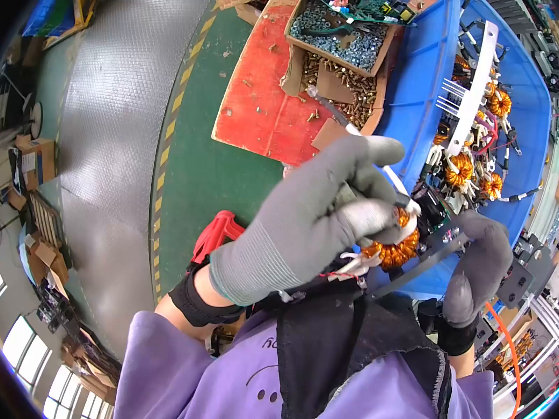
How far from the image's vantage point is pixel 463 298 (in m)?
0.13

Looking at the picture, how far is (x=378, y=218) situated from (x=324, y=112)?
317 mm

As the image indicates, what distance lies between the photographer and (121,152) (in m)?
1.12

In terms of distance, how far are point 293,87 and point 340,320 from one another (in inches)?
14.84

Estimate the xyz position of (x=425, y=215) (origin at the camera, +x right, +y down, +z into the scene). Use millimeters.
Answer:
(215, 11, 263)

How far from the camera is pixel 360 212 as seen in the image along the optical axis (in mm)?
124

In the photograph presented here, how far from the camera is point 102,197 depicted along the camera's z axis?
125.4cm

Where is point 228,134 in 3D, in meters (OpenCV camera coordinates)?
(-0.103, -0.147, 0.398)

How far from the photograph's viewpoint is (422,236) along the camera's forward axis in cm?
25.0

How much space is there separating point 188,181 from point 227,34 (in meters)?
0.90

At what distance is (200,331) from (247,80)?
1.376 ft

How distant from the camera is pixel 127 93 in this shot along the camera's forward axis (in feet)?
3.13

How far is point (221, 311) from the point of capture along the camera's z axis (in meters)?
0.18

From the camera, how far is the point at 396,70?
0.32 meters

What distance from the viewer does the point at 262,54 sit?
33.0cm

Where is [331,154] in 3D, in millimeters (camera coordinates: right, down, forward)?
(31, -33, 123)
